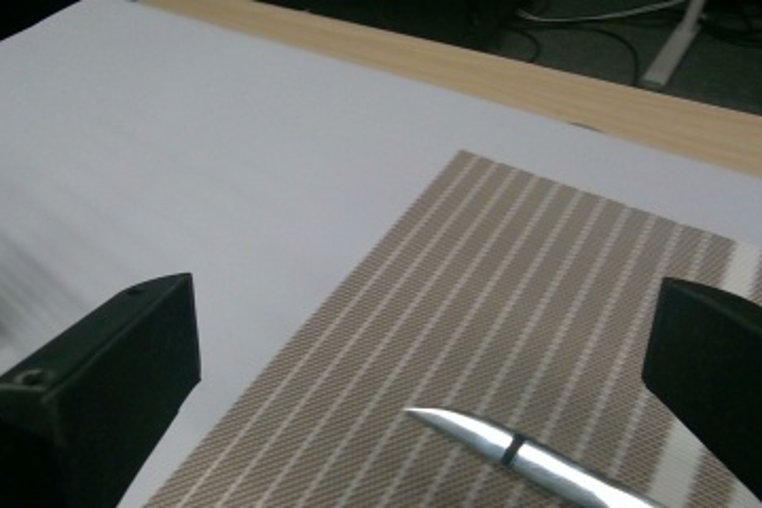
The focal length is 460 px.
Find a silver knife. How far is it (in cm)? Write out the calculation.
Location: (494, 441)
Edges: (523, 475), (538, 445)
Span in pixels = sqrt((538 - 523)^2 + (475 - 445)^2) = 34 px
True span: about 1.2 cm
Distance from the camera = focal length * true span / span in pixels = 460 * 1.2 / 34 = 16.2 cm
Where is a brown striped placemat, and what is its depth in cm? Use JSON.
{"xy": [485, 320], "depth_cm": 21.2}
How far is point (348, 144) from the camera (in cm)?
30.3
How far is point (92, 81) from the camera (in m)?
0.39
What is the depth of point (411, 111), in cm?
32.0
